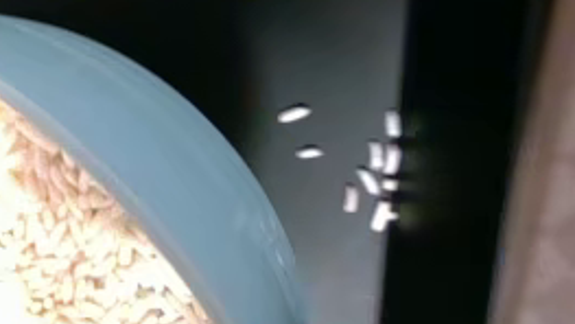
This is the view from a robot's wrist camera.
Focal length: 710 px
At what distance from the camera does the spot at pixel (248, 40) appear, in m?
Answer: 0.146 m.
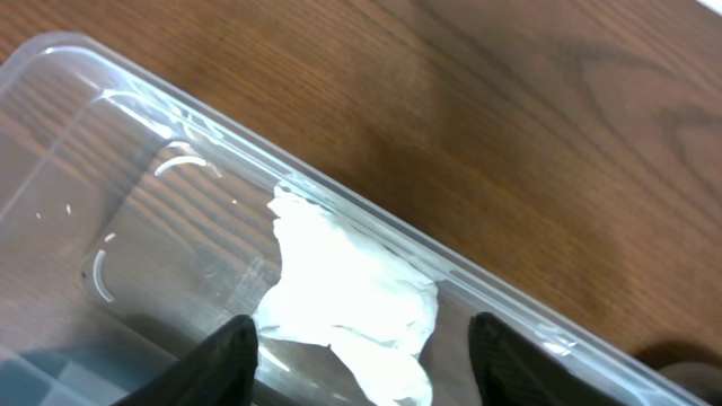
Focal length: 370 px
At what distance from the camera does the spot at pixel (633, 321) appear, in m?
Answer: 0.243 m.
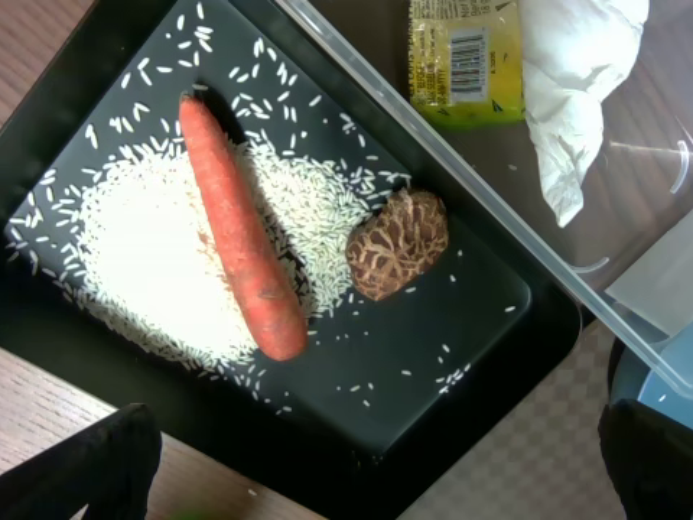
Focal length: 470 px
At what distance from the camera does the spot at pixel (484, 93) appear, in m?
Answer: 0.215 m.
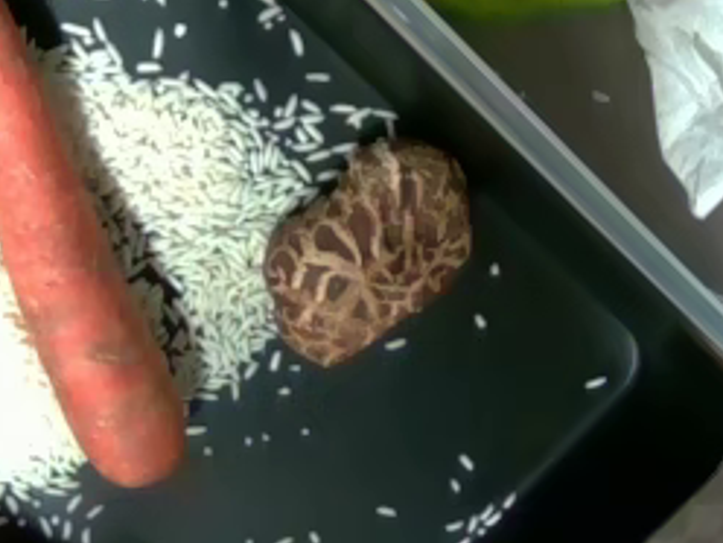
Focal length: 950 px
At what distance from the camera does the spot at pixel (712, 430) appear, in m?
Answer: 0.266 m.
